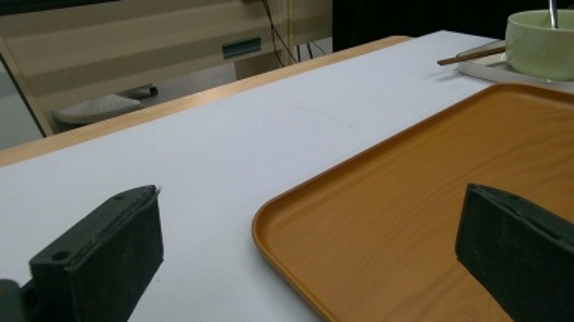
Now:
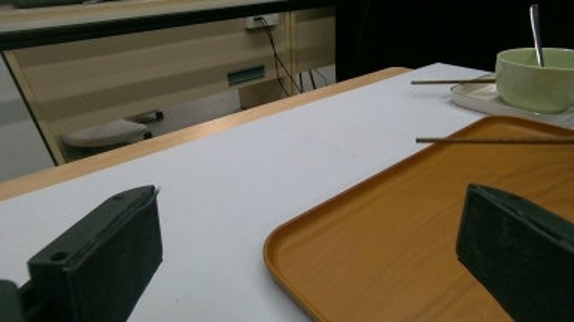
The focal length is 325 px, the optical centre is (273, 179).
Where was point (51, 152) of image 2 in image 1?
[41, 129]
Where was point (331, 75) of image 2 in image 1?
[328, 47]
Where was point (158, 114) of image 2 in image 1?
[152, 89]
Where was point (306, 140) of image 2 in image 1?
[301, 111]
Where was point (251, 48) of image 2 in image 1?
[246, 19]
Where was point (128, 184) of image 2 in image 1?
[111, 157]
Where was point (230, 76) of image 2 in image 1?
[225, 49]
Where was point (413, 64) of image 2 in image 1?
[416, 33]
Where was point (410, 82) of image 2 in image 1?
[412, 51]
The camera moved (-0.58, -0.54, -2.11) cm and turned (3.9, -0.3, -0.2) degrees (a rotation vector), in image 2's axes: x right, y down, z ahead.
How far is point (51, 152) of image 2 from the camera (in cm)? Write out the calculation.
In image 1: (41, 129)
Lens distortion: small
Corrected for the turn = (41, 129) rotated by (-3.9, 0.3, 0.2) degrees = (46, 151)
Shift in x = 46 − 51 = -5 px, too small to triangulate
Estimated depth ≈ 121.4 cm
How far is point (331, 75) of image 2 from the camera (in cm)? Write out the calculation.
In image 1: (328, 47)
Lens distortion: small
Corrected for the turn = (328, 47) rotated by (-3.9, 0.3, 0.2) degrees = (329, 72)
Shift in y = 72 − 75 = -3 px, too small to triangulate
Estimated depth ≈ 185.9 cm
